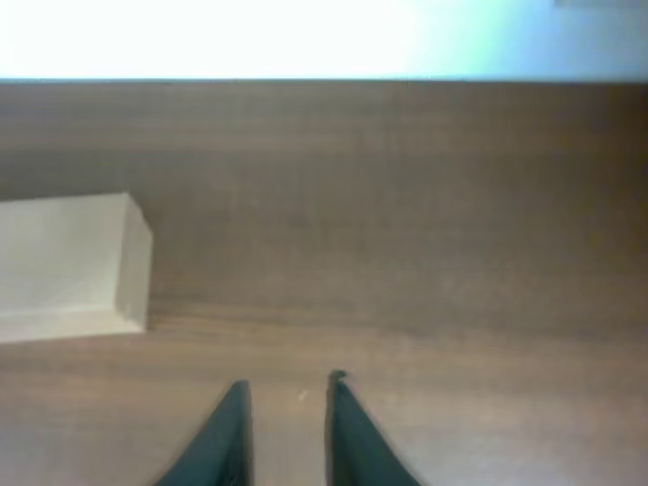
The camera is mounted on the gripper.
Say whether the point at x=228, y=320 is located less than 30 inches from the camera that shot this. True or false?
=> true
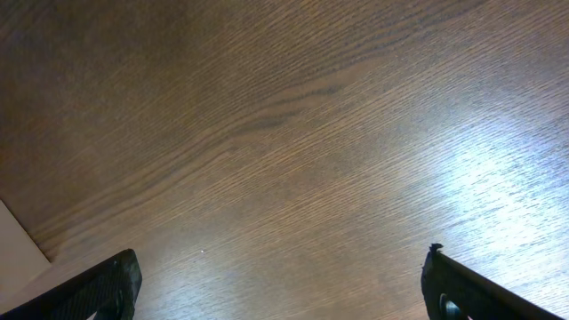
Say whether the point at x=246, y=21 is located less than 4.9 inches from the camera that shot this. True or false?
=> false
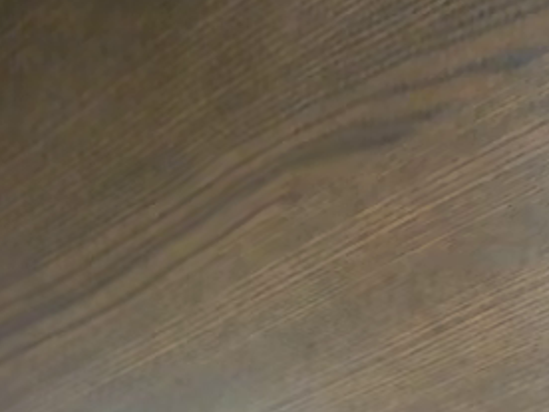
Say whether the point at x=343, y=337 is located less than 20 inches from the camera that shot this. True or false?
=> true
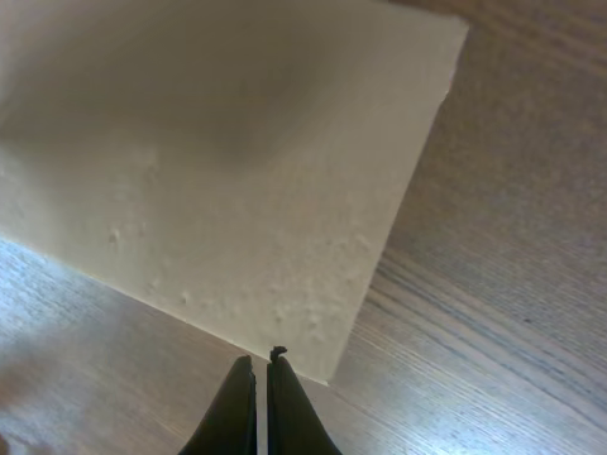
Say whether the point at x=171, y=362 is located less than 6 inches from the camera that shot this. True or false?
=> false
